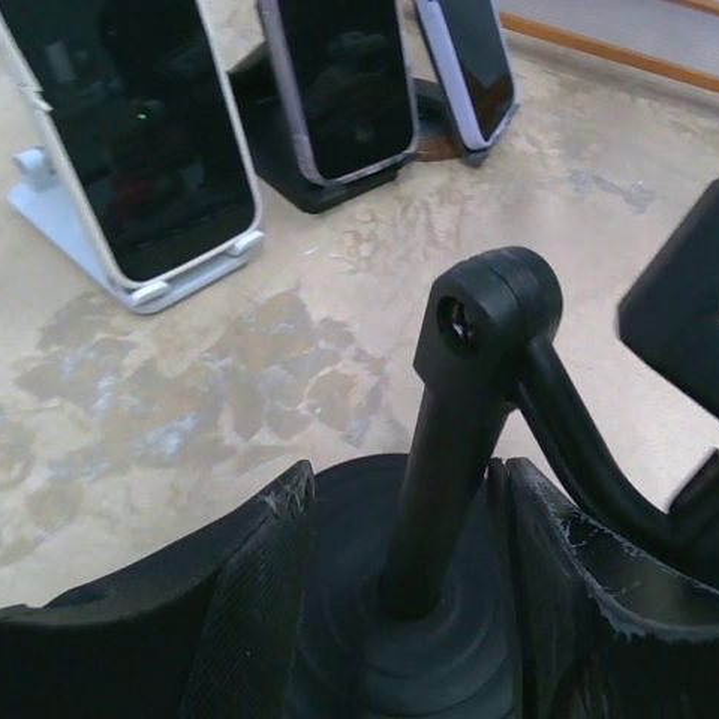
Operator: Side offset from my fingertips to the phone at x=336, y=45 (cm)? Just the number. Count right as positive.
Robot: -4.6
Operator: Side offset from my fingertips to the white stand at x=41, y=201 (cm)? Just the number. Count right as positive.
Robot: -18.8
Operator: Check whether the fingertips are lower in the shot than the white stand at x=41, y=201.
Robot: yes
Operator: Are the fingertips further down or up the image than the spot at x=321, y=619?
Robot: up
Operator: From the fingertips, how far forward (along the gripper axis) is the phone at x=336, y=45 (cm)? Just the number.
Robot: 23.8
